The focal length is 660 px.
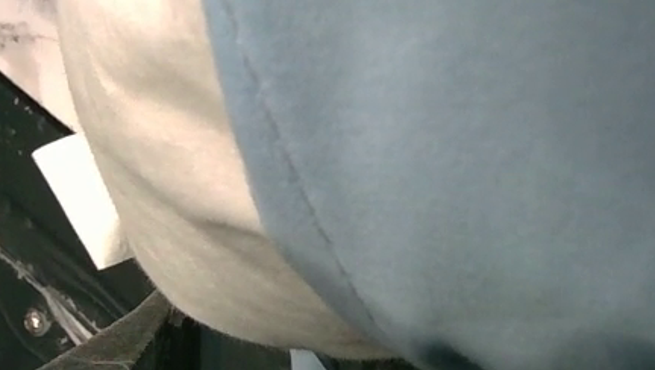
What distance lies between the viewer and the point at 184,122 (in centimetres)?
7.5

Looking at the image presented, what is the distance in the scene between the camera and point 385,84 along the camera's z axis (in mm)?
63

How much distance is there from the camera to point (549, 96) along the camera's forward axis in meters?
0.061

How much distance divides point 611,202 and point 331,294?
0.104 ft

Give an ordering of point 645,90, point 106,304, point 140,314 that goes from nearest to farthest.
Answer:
point 645,90
point 140,314
point 106,304

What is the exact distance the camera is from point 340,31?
0.205 ft

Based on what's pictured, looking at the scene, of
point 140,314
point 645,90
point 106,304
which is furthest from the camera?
point 106,304

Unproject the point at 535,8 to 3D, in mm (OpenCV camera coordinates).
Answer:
(18, -16, 59)

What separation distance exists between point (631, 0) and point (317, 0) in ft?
0.090

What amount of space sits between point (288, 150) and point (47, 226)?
0.236 metres

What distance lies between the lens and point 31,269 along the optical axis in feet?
0.908

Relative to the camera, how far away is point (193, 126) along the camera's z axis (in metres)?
0.075

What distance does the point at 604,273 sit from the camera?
64 millimetres

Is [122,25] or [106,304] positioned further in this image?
[106,304]

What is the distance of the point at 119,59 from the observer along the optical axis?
0.074 metres

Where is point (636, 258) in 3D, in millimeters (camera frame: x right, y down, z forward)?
(29, 7, 63)

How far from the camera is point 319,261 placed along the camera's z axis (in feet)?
0.240

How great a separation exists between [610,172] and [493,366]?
0.025 m

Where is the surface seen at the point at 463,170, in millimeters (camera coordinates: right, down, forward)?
(13, -1, 64)

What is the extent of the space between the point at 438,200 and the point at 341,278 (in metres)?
0.015

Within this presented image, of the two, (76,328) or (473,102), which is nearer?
(473,102)

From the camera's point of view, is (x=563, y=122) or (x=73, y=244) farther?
(x=73, y=244)
